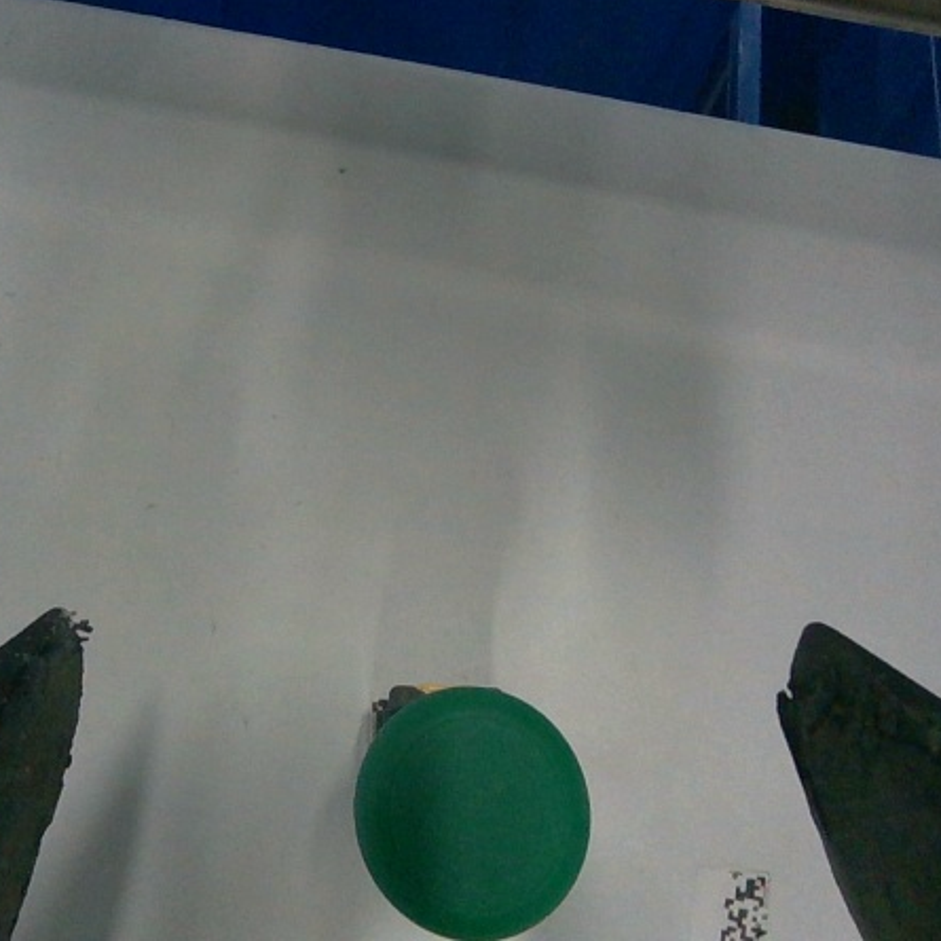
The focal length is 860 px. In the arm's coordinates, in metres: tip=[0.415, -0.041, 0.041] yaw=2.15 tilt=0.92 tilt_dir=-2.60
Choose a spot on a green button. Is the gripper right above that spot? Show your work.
Green button: at (472, 810)
Spot straight below the gripper: (398, 695)
Gap right in the picture: about 0.012 m
Gap up in the picture: about -0.018 m
Picture right, in the arm's axes = (cos(yaw), sin(yaw)) = (cos(2.15), sin(2.15)) = (-0.547, 0.837)
Picture up, in the arm's axes = (-sin(yaw), cos(yaw)) = (-0.837, -0.547)
Move = gap right * picture right + gap up * picture up = 0.012 * (-0.547, 0.837) + (-0.018) * (-0.837, -0.547) = (0.009, 0.020) m
Goal = tip + move = (0.415, -0.041) + (0.009, 0.020) = (0.424, -0.021) m
Length of the move = sqrt(0.009^2 + 0.020^2) = 0.022 m
Lined up (within 0.02 m)? 0.022 >= 0.02, so no
